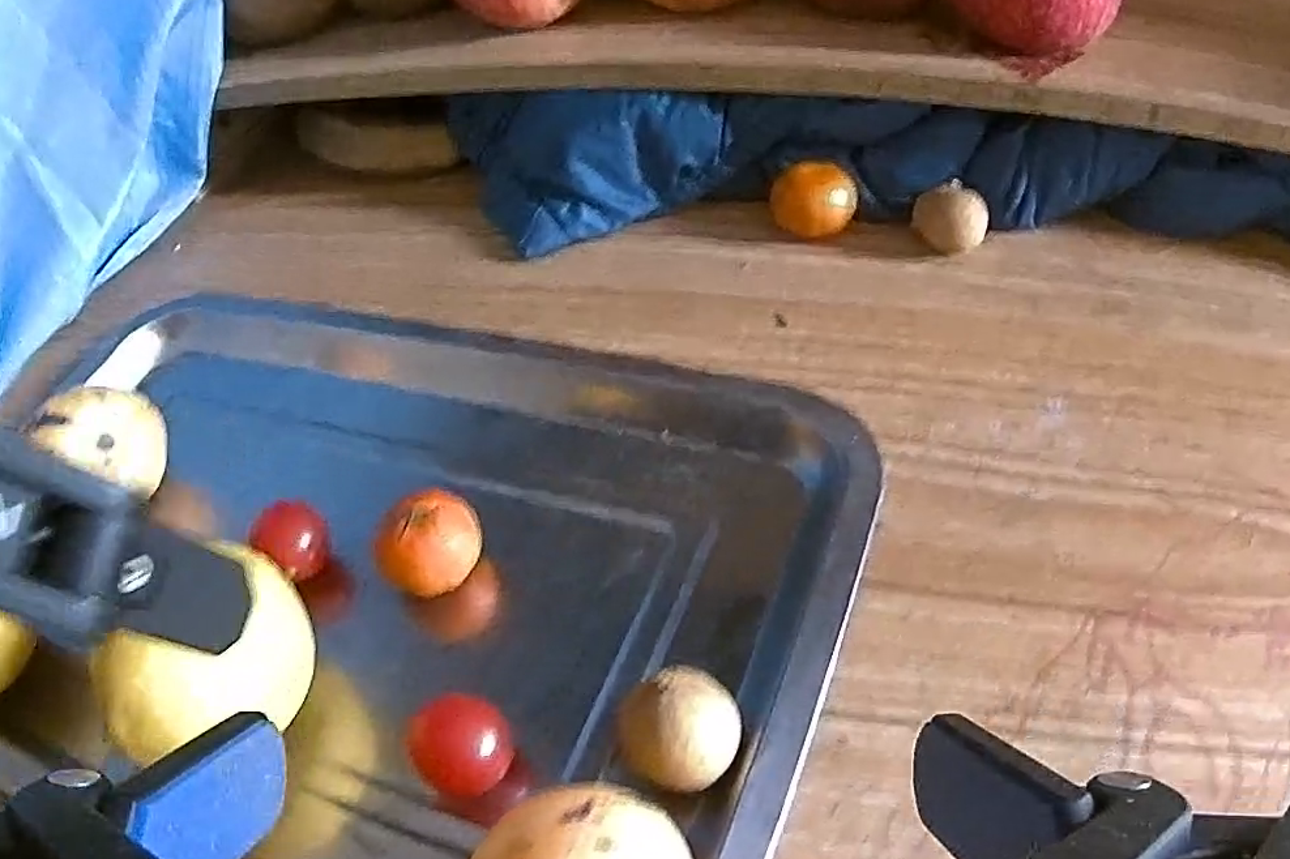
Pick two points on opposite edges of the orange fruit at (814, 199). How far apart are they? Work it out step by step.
Real size: about 3.4 cm
Edge pixels: (769, 199), (858, 199)
Size in pixels = 858 - 769 = 89 px
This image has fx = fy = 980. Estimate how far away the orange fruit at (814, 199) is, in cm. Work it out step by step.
Distance = focal length * real size / size in pixels = 980 * 3.4 / 89 = 37.4 cm
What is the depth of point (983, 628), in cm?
23.7
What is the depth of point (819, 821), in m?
0.210
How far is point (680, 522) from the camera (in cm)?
27.5
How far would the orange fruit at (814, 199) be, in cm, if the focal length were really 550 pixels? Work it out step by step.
Distance = focal length * real size / size in pixels = 550 * 3.4 / 89 = 21.0 cm
